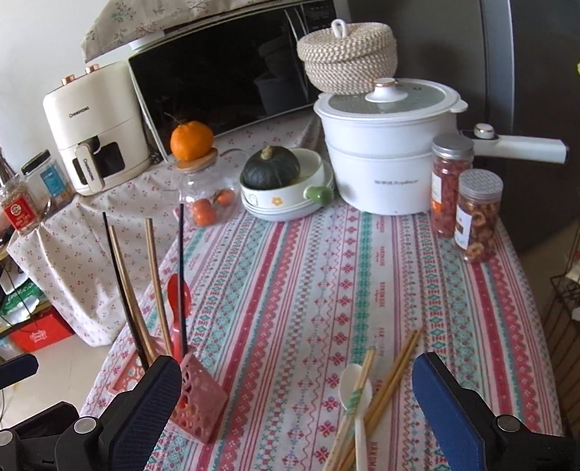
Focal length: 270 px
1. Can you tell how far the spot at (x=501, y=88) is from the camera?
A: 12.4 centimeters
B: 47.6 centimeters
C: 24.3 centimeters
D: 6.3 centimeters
B: 47.6 centimeters
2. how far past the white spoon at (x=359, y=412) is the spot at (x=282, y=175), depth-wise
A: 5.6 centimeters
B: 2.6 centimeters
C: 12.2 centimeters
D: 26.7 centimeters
D: 26.7 centimeters
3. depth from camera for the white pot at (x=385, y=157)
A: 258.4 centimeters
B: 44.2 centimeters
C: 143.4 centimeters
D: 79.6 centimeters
B: 44.2 centimeters
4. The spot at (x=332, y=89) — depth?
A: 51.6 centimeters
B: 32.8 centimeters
A: 51.6 centimeters
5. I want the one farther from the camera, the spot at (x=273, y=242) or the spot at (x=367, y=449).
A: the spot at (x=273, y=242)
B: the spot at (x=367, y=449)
A: the spot at (x=273, y=242)
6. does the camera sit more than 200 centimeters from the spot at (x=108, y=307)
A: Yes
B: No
B: No
